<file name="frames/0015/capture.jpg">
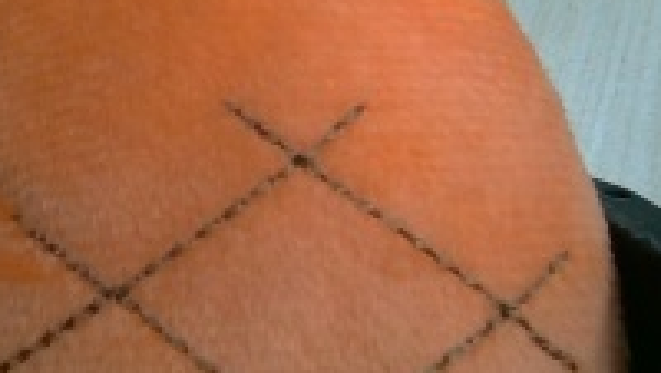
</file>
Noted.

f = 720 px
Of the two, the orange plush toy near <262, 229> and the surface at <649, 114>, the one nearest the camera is the orange plush toy near <262, 229>.
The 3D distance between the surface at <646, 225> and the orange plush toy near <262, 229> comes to 4.6 centimeters.
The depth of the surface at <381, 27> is 6.8 centimeters.
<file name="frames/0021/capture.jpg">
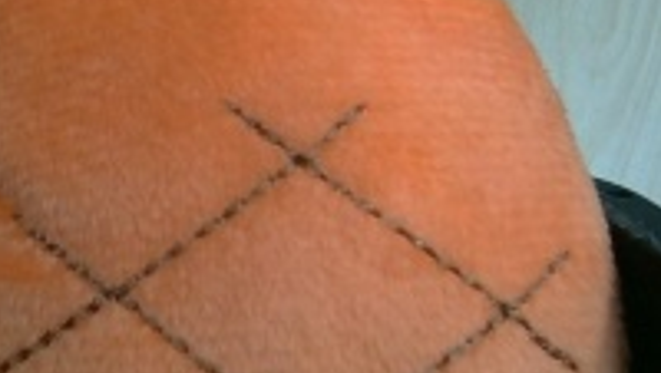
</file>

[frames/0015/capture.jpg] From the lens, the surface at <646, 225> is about 8.6 centimeters away.
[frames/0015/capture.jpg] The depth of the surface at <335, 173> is 6.5 centimeters.
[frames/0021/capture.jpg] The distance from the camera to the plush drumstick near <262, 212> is 6.3 centimeters.
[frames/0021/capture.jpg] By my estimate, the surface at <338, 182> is 6.5 centimeters from the camera.
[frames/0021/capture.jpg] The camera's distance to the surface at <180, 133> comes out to 6.4 centimeters.
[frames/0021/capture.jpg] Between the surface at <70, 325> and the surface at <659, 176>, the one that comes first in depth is the surface at <70, 325>.
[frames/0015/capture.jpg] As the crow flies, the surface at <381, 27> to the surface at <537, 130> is 1.9 centimeters.
